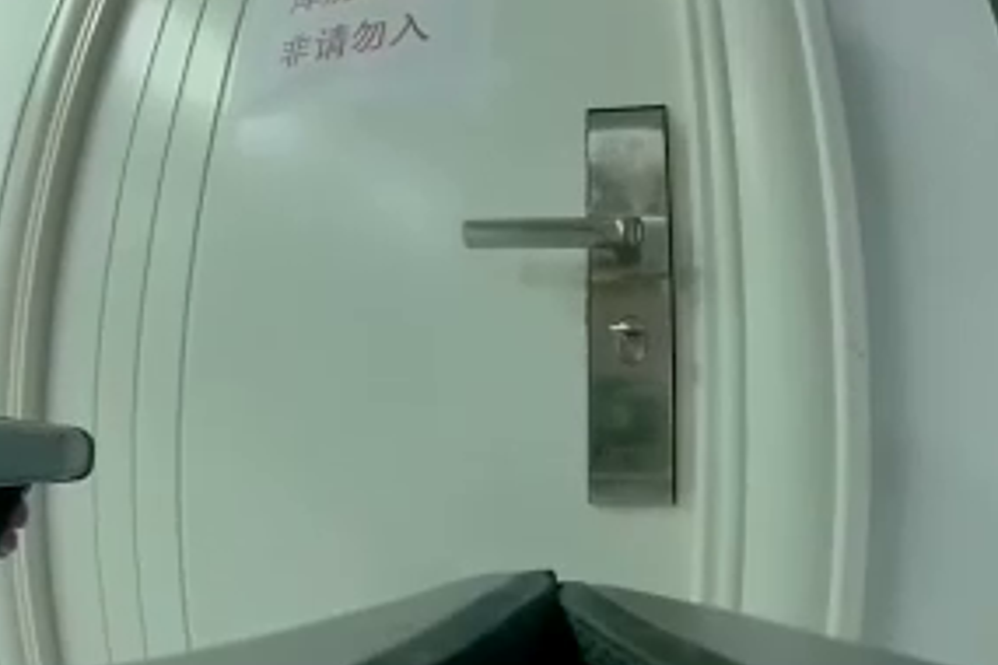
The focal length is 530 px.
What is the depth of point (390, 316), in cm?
46.3
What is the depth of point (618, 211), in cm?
44.2
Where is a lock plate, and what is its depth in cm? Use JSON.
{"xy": [628, 306], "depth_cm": 42.8}
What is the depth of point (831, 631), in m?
0.325
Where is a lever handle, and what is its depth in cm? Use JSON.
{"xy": [544, 232], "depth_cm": 38.3}
